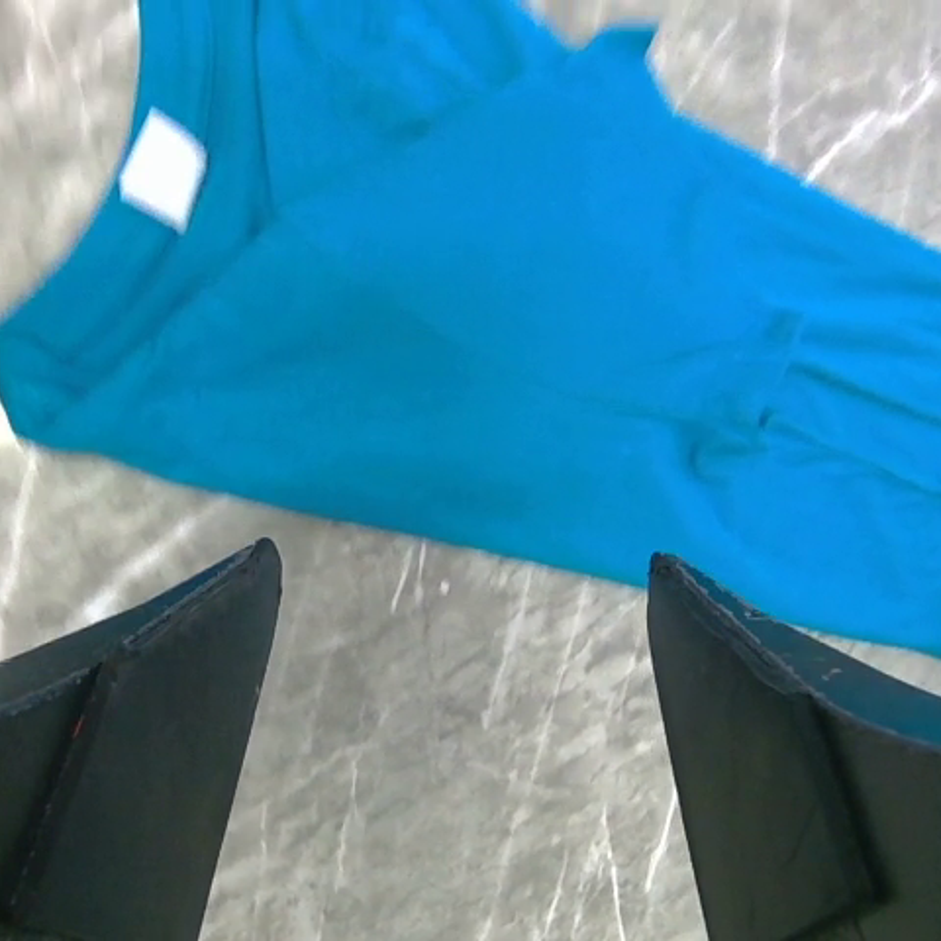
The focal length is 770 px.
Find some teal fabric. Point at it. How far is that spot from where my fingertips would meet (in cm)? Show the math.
Where the fingertips would meet: at (460, 566), depth ~ 14.9 cm
Teal fabric: at (483, 302), depth ~ 29.7 cm
Forward = object depth - fingertip depth = 29.7 - 14.9 = 14.8 cm
Right of the fingertips ~ 0.3 cm
Down from the fingertips ~ -8.4 cm
Distance = sqrt(forward**2 + right**2 + down**2) = sqrt(14.8**2 + 0.3**2 + (-8.4)**2) = 17.0 cm
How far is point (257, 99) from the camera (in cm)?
26.5
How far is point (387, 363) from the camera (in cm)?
27.3
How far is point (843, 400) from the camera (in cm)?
40.1
